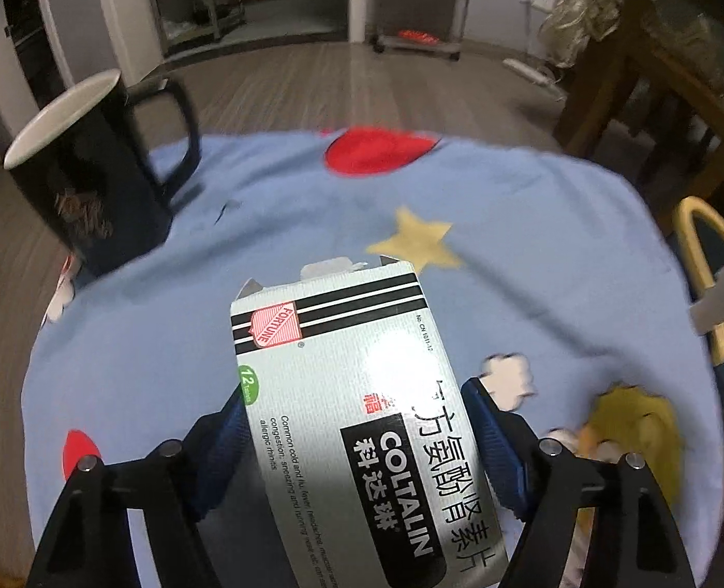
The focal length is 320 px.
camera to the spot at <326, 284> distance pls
10.9 cm

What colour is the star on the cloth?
The star is yellow.

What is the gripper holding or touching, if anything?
A box of Coltalin medicine

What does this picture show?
A gripper is at a medicine box above a blue patterned cloth, with a dark mug at the left and a wood-look floor behind.

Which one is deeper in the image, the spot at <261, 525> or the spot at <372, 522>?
the spot at <261, 525>

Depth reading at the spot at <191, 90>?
85.8 cm

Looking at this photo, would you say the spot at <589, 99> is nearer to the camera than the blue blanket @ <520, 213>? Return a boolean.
false

